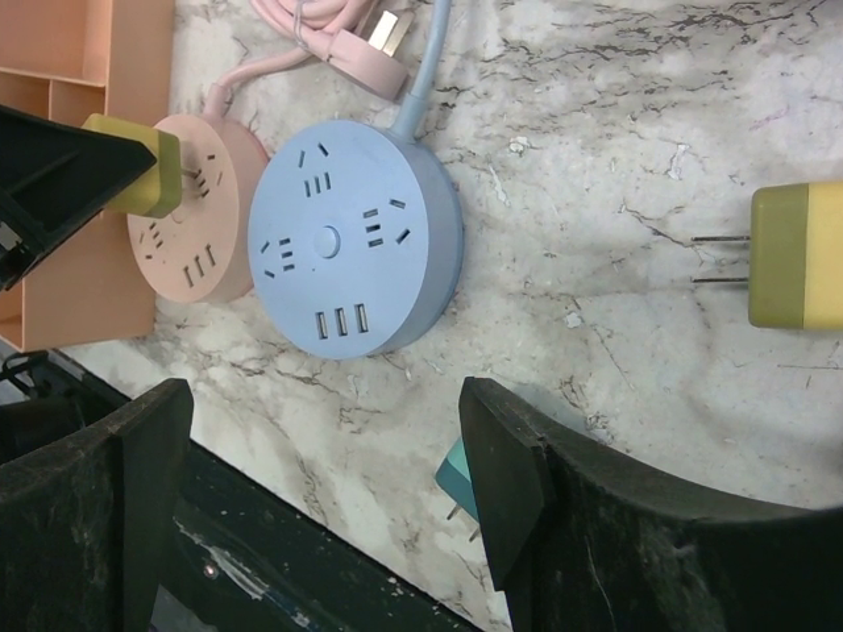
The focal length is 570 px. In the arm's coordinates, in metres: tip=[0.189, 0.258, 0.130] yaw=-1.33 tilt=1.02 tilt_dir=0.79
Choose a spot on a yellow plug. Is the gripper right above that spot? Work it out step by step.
Yellow plug: pixel (827, 257)
Spot straight below the gripper: (514, 348)
Offset right in the picture ≈ 0.101 m
Offset up in the picture ≈ 0.034 m
Picture right, in the arm's axes = (cos(yaw), sin(yaw)) = (cos(-1.33), sin(-1.33)) = (0.238, -0.971)
Picture up, in the arm's axes = (-sin(yaw), cos(yaw)) = (0.971, 0.238)
Move = offset right · picture right + offset up · picture up = 0.101 · (0.238, -0.971) + 0.034 · (0.971, 0.238) = (0.057, -0.090) m
New position = tip + move = (0.189, 0.258) + (0.057, -0.090) = (0.246, 0.168) m
Length of the move = √(0.057² + (-0.090)²) = 0.107 m
Lined up (within 0.02 m)? 0.107 ≥ 0.02, so no
